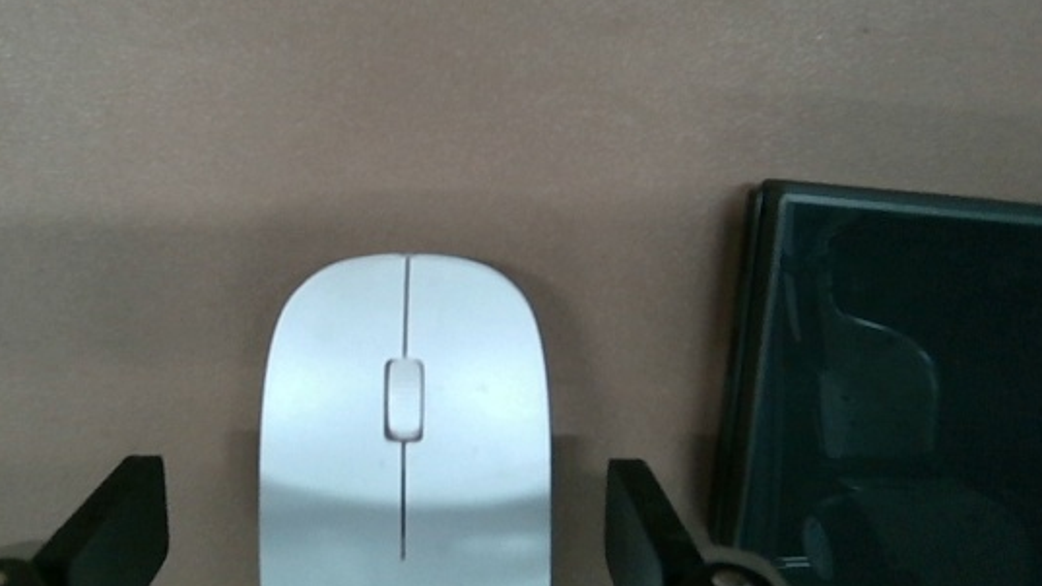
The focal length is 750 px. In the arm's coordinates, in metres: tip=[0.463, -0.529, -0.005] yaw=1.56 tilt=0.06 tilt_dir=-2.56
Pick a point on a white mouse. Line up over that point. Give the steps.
White mouse: at (404, 458)
Where the gripper would land: (387, 517)
Error right in the image ≈ 0.006 m
Error up in the image ≈ 0.021 m
Image right, in the arm's axes = (cos(yaw), sin(yaw)) = (cos(1.56), sin(1.56)) = (0.011, 1.000)
Image up, in the arm's axes = (-sin(yaw), cos(yaw)) = (-1.000, 0.011)
Move = error right * image right + error up * image up = 0.006 * (0.011, 1.000) + 0.021 * (-1.000, 0.011) = (-0.021, 0.006) m
Goal = tip + move = (0.463, -0.529) + (-0.021, 0.006) = (0.442, -0.523) m
Length of the move = sqrt((-0.021)^2 + 0.006^2) = 0.022 m
Lined up before moving (within 0.02 m)? 0.022 >= 0.02, so no
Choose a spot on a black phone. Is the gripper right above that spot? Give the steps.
Black phone: at (895, 400)
Where the gripper would land: (387, 517)
Error right in the image ≈ 0.101 m
Error up in the image ≈ 0.029 m
Image right, in the arm's axes = (cos(yaw), sin(yaw)) = (cos(1.56), sin(1.56)) = (0.011, 1.000)
Image up, in the arm's axes = (-sin(yaw), cos(yaw)) = (-1.000, 0.011)
Move = error right * image right + error up * image up = 0.101 * (0.011, 1.000) + 0.029 * (-1.000, 0.011) = (-0.028, 0.101) m
Goal = tip + move = (0.463, -0.529) + (-0.028, 0.101) = (0.435, -0.428) m
Length of the move = sqrt((-0.028)^2 + 0.101^2) = 0.105 m
Lined up (within 0.02 m)? 0.105 >= 0.02, so no
